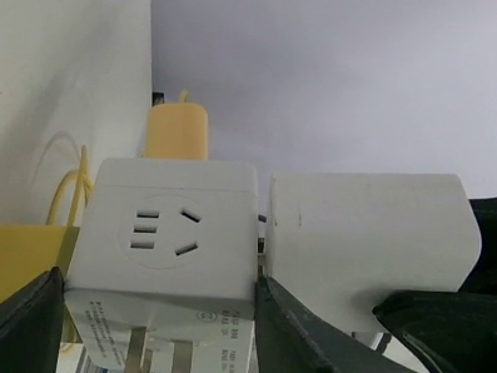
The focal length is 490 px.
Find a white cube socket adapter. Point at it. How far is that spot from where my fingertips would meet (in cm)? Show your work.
Where the fingertips would meet: at (161, 284), depth ≈ 14.9 cm
White cube socket adapter: at (164, 260), depth ≈ 14.4 cm
Ahead = object depth − fingertip depth = 14.4 − 14.9 = -0.5 cm
Right of the fingertips ≈ 0.1 cm
Down from the fingertips ≈ -0.7 cm
Total distance = √(ahead² + right² + down²) = √((-0.5)² + 0.1² + (-0.7)²) = 0.9 cm
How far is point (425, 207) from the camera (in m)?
0.140
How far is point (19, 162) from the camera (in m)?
0.217
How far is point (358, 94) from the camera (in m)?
0.671
